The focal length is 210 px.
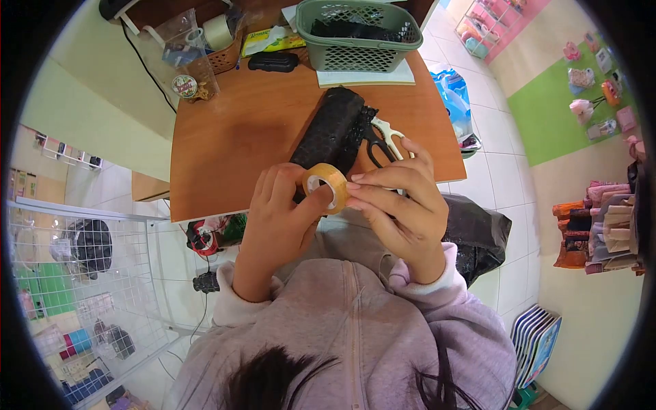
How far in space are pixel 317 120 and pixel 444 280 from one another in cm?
30.3

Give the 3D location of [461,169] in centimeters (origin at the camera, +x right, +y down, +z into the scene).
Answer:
(26.6, -8.7, 35.7)

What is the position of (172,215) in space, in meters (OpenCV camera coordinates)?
(-0.312, 0.007, 0.333)

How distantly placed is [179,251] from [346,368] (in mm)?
1198

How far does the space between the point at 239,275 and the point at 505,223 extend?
141.1cm

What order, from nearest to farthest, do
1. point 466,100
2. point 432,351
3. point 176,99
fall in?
point 432,351 < point 176,99 < point 466,100

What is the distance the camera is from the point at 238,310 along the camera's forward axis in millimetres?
269

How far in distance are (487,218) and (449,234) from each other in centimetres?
29.3

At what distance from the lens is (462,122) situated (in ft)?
1.332

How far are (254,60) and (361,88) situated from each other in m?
0.236

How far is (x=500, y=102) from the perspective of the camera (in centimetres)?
116.7

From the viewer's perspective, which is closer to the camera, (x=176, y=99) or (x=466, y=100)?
(x=176, y=99)

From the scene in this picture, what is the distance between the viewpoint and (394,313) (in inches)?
9.65

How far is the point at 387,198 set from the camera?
0.529 ft

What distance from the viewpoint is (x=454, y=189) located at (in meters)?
1.096

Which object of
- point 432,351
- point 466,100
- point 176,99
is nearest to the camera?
point 432,351

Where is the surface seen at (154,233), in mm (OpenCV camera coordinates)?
(-1123, 135, 993)

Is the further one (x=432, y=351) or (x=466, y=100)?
(x=466, y=100)

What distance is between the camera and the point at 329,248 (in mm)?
508

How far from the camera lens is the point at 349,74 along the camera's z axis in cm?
35.8

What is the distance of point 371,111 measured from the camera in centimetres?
33.6

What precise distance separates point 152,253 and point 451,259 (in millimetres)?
1503
